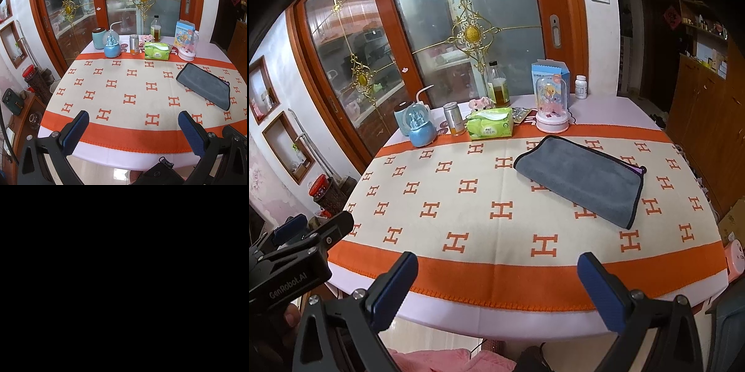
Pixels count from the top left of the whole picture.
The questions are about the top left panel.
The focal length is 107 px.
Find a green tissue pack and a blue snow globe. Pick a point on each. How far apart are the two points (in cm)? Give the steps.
Green tissue pack: at (157, 50), depth ≈ 54.1 cm
Blue snow globe: at (112, 47), depth ≈ 56.7 cm
Difference across the image ≈ 24.6 cm
Depth difference = 56.7 - 54.1 = 2.6 cm
Total distance = sqrt(difference across the image^2 + depth difference^2) = sqrt(24.6^2 + 2.6^2) = 24.7 cm
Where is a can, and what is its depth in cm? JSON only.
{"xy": [134, 44], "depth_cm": 58.3}
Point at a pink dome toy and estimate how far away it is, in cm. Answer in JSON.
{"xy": [188, 46], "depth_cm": 52.7}
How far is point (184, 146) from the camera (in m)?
0.269
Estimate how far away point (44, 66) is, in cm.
118.0
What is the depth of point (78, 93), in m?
0.439
